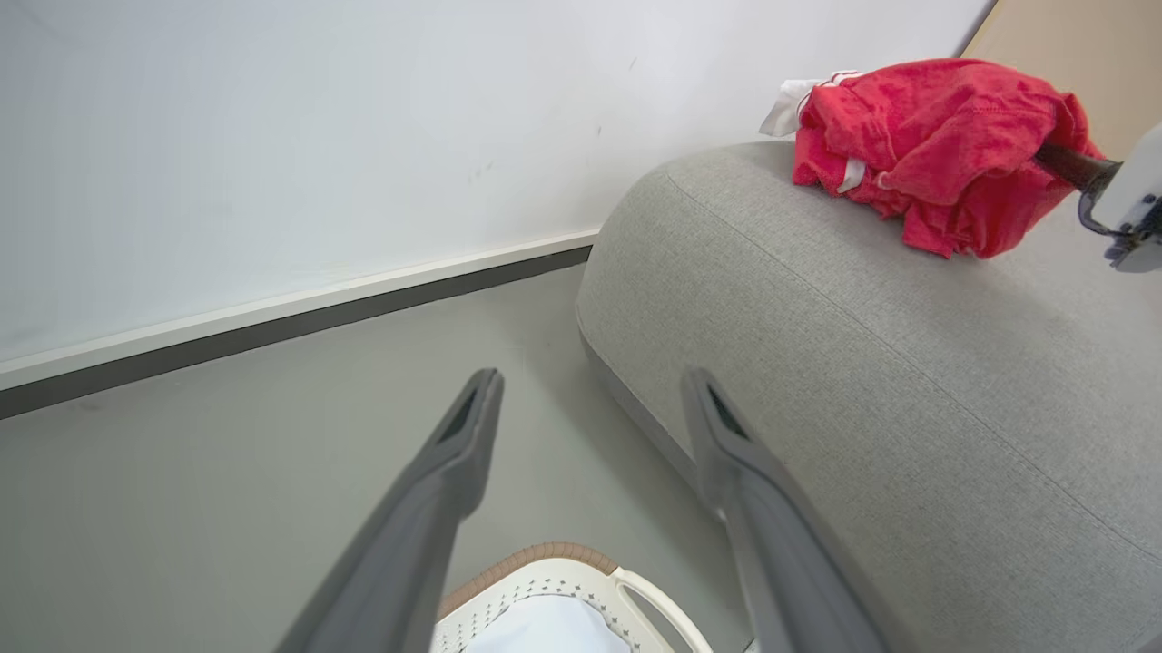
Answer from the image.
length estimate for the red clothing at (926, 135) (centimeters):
21
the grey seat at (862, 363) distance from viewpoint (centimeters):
33
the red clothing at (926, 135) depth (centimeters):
34
